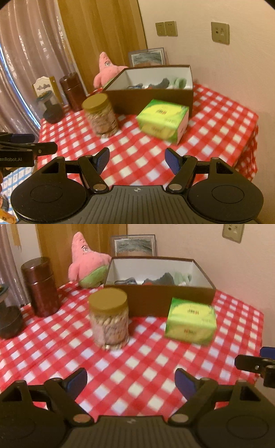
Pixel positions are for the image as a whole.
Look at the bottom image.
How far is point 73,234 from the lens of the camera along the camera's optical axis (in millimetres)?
586

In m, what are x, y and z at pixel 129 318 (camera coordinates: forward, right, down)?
(0.533, -0.026, -0.056)

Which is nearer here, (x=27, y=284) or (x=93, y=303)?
(x=93, y=303)

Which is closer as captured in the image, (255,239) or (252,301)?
(255,239)

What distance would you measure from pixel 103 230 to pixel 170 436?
868 millimetres

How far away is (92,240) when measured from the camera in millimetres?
681

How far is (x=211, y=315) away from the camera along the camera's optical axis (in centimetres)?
41.7

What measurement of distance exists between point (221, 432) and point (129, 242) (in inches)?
31.86

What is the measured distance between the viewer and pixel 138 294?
47.4 centimetres

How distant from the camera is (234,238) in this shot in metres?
0.50

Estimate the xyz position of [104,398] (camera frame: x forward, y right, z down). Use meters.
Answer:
(0.344, -0.072, 0.138)

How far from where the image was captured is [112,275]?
0.63 m

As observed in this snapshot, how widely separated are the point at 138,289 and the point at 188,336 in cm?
19.0

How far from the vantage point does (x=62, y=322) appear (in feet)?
1.68

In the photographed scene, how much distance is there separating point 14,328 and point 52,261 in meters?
0.33

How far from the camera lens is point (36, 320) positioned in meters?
0.51

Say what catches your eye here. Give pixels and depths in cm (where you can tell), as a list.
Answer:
- green tissue box (191, 323): 41.0 cm
- glass jar (7, 325)
- pink star-shaped plush toy (88, 260): 58.3 cm
- gold-lidded jar (110, 318): 37.5 cm
- open brown box (158, 300): 48.7 cm
- brown canister (40, 286): 45.7 cm

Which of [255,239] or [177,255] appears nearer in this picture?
[255,239]
